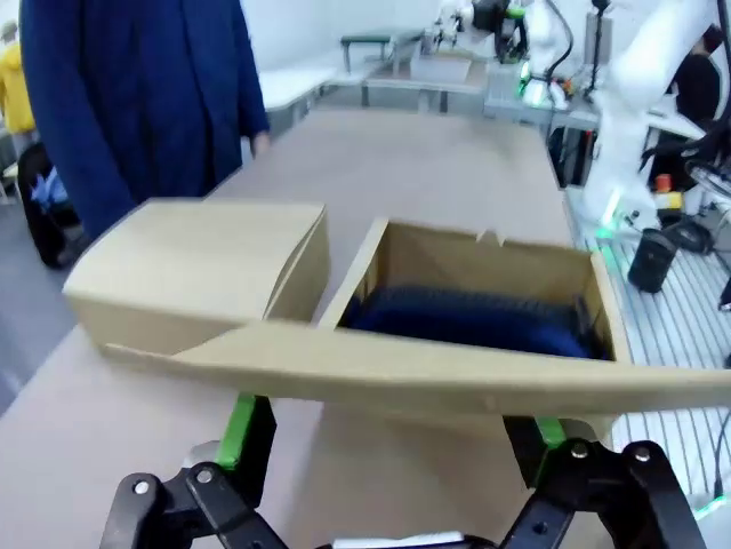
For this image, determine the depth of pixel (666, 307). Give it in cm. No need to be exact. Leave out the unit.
63
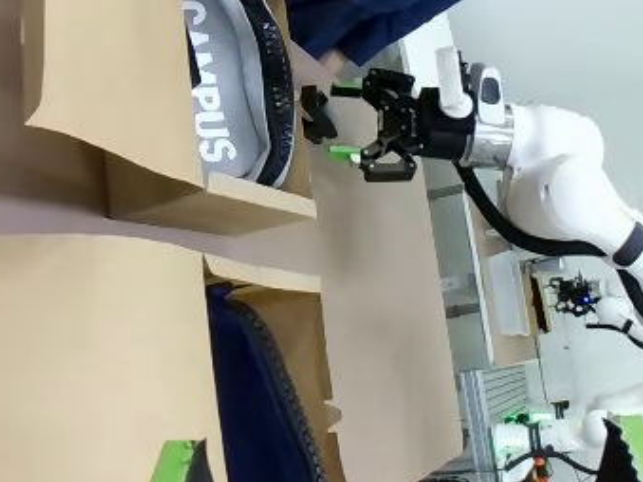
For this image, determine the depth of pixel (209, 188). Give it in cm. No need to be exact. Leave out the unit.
46
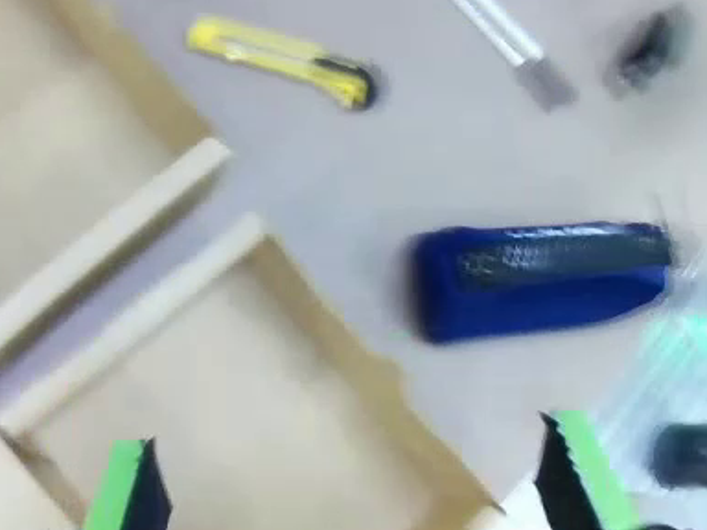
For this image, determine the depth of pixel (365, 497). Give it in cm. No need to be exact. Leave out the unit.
45
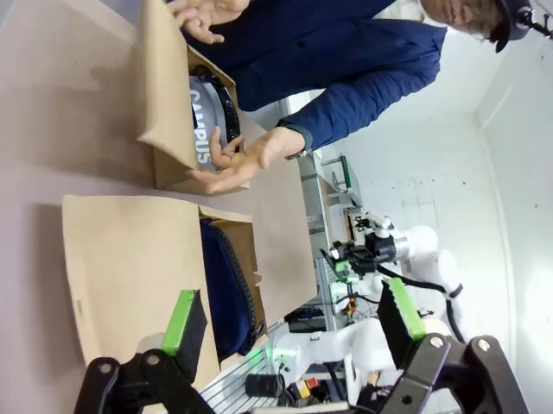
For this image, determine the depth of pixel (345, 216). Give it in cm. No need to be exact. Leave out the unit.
264
